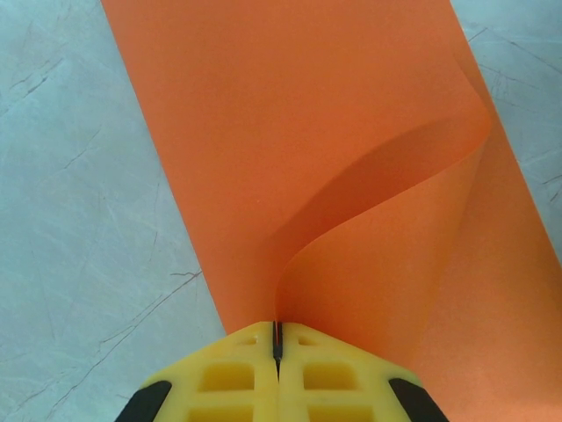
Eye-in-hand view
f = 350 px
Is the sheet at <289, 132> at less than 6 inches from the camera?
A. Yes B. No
A
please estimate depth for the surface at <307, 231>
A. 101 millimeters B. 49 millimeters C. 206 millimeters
A
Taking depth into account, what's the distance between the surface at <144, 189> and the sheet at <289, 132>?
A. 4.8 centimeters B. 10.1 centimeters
A
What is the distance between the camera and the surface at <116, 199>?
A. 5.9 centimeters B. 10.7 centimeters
B
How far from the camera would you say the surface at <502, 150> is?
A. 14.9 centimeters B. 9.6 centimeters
B
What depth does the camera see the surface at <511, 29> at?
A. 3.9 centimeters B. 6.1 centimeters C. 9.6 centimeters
C
